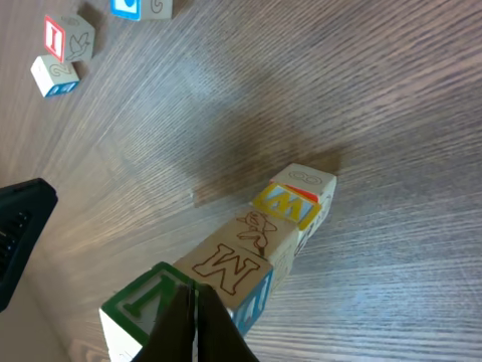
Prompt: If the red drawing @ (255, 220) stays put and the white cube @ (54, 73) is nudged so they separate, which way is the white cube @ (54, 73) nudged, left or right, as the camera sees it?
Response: Left.

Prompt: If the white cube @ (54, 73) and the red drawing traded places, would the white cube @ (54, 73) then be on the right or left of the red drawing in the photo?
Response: Right.

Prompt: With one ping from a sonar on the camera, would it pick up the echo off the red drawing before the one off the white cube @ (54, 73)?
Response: Yes.

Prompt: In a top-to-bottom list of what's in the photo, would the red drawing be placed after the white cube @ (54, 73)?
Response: Yes.

